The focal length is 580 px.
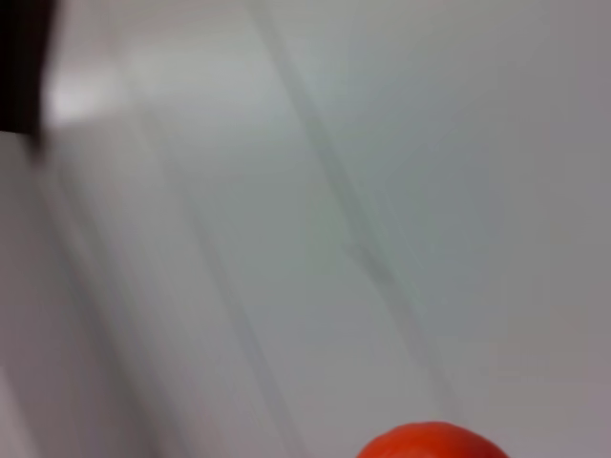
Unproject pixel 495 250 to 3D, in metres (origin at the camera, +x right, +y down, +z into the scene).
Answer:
(0.106, 0.012, 0.334)

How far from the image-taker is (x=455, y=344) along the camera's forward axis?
0.357 metres

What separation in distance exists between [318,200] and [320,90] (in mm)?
73

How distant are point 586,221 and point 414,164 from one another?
0.099m

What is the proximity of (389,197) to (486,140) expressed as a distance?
0.068 meters

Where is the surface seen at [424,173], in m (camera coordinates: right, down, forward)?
(0.068, -0.035, 0.348)

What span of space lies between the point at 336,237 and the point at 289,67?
0.385 feet

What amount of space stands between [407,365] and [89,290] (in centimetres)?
31.0

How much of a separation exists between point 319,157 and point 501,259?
0.133 m

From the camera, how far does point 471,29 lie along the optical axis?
321mm

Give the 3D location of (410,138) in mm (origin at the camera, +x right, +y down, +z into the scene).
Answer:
(60, -55, 349)

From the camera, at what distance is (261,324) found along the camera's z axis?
43.8 centimetres

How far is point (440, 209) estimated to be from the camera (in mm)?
347

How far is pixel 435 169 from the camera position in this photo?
1.128 feet

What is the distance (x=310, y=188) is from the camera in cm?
39.3

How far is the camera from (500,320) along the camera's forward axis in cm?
34.0

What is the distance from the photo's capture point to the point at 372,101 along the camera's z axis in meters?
0.358

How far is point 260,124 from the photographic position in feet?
1.332
